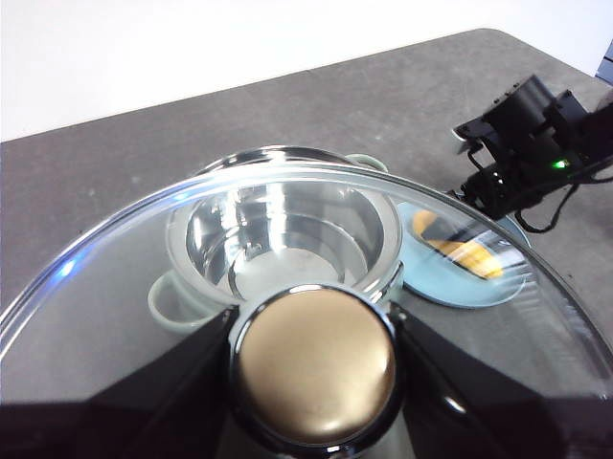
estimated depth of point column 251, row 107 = 82.3 cm
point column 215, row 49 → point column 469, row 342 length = 66.4 cm
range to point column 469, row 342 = 49.7 cm
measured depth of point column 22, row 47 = 64.3 cm
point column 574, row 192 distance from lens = 67.1 cm
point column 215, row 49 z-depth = 80.8 cm
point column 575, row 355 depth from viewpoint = 16.4 cm
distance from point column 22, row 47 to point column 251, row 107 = 36.3 cm
